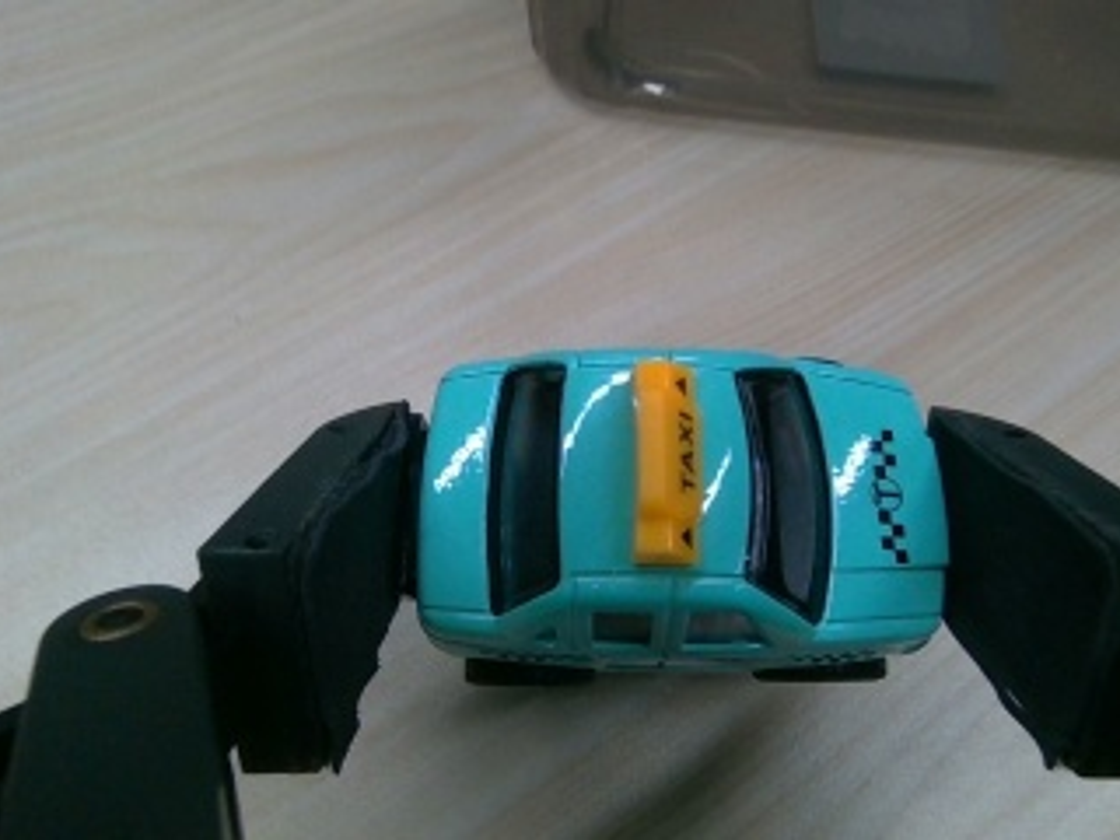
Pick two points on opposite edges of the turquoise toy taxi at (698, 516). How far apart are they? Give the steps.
Actual size ~ 5.9 cm
Edges: (421, 516), (943, 516)
Apparent size = 943 - 421 = 522 px
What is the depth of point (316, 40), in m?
0.199
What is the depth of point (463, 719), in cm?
12.0
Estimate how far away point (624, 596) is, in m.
0.077
